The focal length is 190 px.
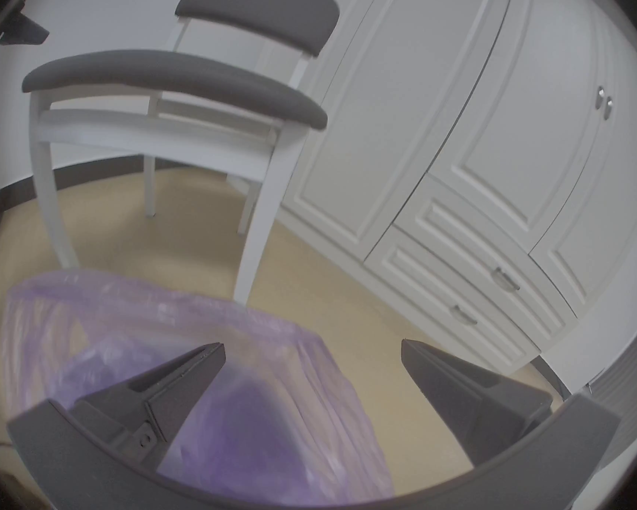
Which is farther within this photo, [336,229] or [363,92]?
[336,229]

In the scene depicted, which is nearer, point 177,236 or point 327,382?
point 327,382

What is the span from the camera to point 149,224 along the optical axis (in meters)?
0.48

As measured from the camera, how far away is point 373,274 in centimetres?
69.5

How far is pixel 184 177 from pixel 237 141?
86.2cm

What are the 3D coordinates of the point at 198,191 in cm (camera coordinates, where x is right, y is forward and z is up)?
(-52.1, 72.7, 27.4)

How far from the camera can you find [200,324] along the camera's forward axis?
36.2cm

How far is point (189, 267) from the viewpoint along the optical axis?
45.3 cm

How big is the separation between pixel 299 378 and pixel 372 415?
19.9 cm

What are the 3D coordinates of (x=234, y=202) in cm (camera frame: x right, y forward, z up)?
(-36.8, 78.3, 23.1)

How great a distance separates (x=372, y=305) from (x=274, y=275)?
0.36m

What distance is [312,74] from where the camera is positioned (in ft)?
1.66

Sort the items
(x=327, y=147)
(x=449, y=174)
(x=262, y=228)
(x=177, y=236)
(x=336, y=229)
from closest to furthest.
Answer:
(x=262, y=228) → (x=449, y=174) → (x=177, y=236) → (x=327, y=147) → (x=336, y=229)

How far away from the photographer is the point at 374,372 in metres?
0.46

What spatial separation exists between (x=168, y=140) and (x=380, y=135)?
0.55 metres

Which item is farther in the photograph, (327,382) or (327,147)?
(327,147)

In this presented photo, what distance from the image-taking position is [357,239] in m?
0.67

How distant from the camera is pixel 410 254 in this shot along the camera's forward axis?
58.8 cm

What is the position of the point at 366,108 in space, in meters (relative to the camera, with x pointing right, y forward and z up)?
(0.150, 0.486, 0.438)

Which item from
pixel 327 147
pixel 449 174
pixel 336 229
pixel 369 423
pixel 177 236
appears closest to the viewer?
pixel 369 423

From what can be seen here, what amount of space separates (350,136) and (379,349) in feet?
2.14

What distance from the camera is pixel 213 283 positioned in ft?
1.49

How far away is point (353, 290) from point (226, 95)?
65.7 centimetres
